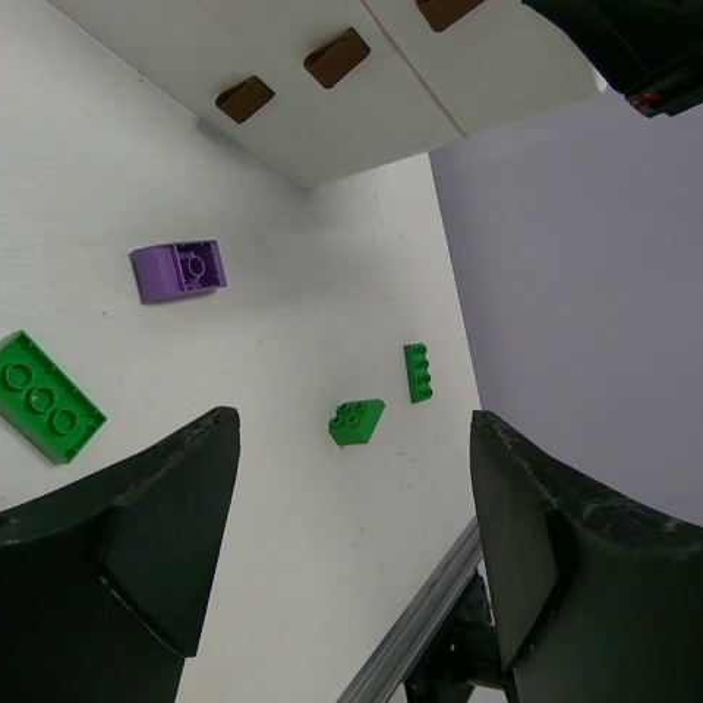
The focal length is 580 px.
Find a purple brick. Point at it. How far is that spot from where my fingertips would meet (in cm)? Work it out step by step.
Where the fingertips would meet: at (352, 421), depth ≈ 14.9 cm
Purple brick: at (176, 270), depth ≈ 35.1 cm
Ahead = object depth − fingertip depth = 35.1 − 14.9 = 20.2 cm
Right of the fingertips ≈ -11.5 cm
Down from the fingertips ≈ -7.0 cm
Total distance = √(ahead² + right² + down²) = √(20.2² + (-11.5)² + (-7.0)²) = 24.3 cm
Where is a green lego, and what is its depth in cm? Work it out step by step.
Location: (18, 380)
Edge pixels: (12, 422), (62, 372)
Size in the image = √((62 − 12)² + (422 − 372)²) = 71 px
Physical size ≈ 3.3 cm
Depth = focal length × physical size ÷ size in the image = 580 × 3.3 ÷ 71 = 27.0 cm
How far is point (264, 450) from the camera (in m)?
0.42
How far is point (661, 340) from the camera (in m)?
0.72
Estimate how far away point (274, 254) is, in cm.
46.0
